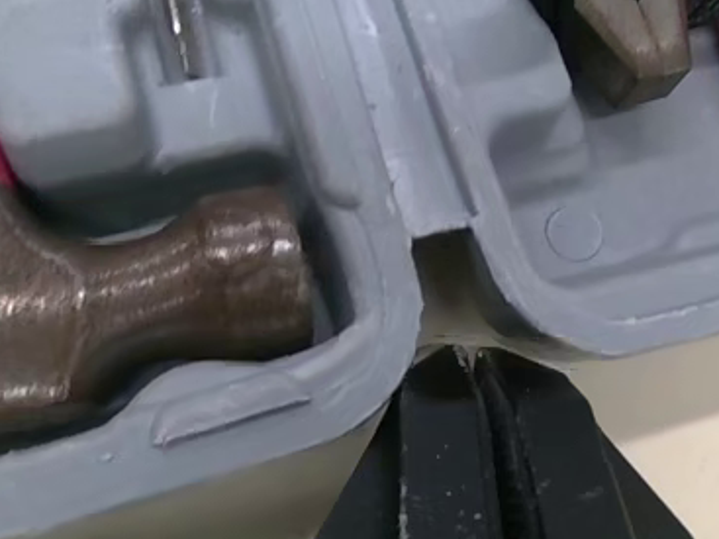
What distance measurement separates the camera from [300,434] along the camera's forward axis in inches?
3.08

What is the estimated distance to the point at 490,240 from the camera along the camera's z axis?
8.7 centimetres

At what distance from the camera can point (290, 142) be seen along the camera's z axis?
93 mm

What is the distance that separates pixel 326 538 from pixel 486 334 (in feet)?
0.142

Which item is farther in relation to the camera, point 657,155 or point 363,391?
point 657,155

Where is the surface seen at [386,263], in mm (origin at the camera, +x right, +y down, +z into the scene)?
(3, -1, 85)

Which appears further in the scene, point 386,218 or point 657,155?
point 657,155

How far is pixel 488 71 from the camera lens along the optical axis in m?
0.097

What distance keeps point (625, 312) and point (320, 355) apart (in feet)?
0.119

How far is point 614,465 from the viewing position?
0.236 feet

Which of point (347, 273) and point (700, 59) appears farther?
point (700, 59)

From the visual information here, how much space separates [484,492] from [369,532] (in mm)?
11

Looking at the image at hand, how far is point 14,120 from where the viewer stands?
0.091 metres

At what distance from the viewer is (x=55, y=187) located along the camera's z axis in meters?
0.093

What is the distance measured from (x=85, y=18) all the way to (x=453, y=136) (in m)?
0.046

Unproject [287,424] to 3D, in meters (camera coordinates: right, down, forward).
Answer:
(-0.007, 0.016, 0.079)

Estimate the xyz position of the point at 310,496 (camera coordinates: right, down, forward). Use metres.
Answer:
(-0.006, 0.028, 0.094)

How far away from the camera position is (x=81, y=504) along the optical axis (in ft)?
0.244

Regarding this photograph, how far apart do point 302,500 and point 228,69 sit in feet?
0.177

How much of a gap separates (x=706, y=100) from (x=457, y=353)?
0.056 metres

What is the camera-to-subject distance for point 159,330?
83 mm
